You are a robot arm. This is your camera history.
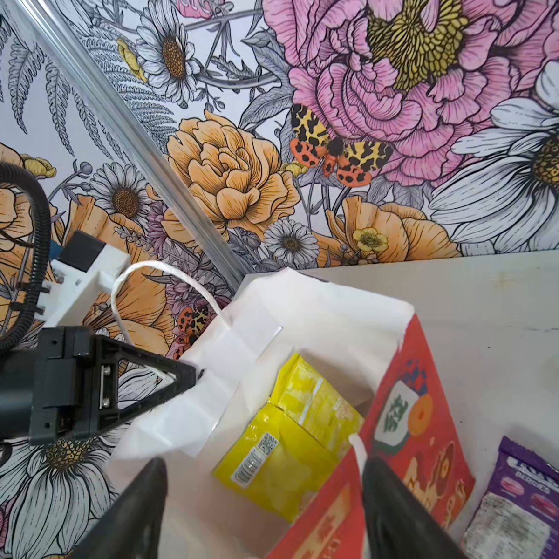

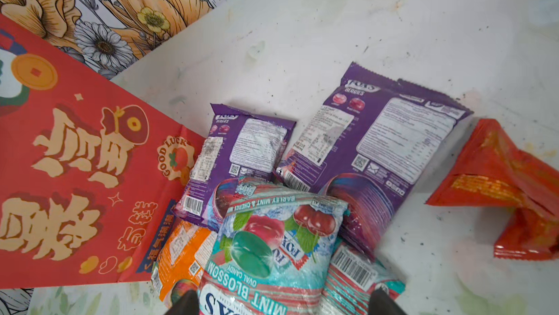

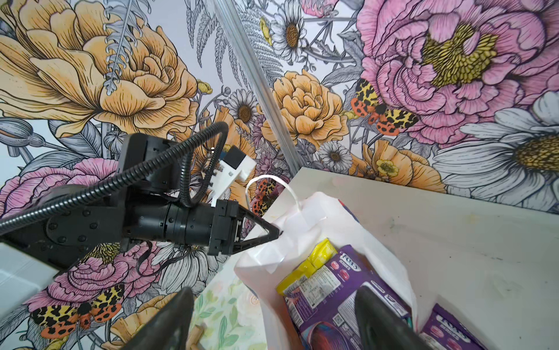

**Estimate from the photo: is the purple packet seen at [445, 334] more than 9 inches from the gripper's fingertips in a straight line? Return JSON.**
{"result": true}

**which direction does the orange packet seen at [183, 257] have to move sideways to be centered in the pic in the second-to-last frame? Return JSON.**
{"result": "right"}

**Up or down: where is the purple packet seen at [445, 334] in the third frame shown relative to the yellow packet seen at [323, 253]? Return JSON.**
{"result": "down"}

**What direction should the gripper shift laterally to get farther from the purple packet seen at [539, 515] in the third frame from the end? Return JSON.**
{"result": "left"}

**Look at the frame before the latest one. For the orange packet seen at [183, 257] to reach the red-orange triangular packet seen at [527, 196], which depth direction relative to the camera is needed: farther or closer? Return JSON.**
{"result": "closer"}

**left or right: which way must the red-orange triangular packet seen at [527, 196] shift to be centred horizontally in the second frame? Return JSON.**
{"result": "left"}

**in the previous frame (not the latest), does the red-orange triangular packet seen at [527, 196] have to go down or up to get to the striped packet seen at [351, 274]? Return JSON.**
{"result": "down"}

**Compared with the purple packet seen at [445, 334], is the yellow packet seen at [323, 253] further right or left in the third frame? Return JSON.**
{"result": "left"}

